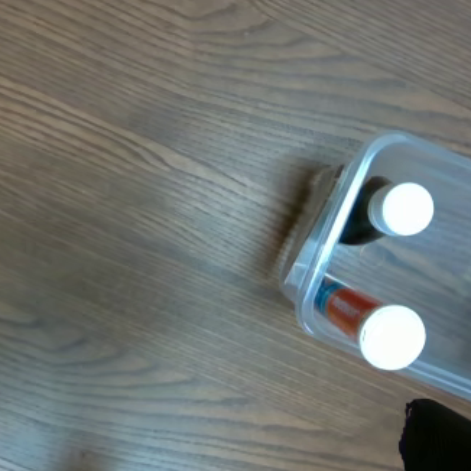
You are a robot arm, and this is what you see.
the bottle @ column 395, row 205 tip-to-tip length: 2 in
